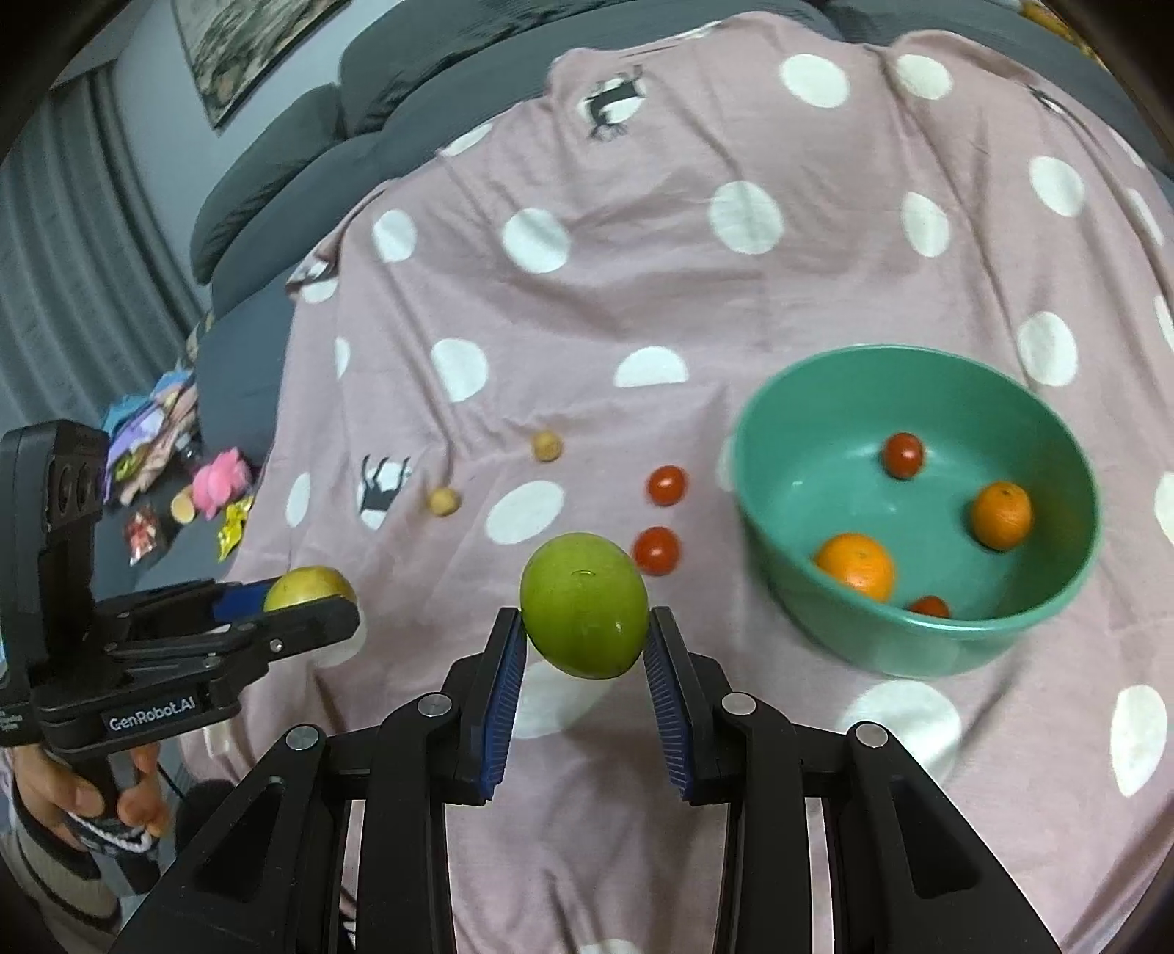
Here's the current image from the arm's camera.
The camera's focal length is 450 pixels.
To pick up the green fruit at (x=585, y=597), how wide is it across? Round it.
3 cm

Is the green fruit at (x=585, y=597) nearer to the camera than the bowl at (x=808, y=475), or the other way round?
the green fruit

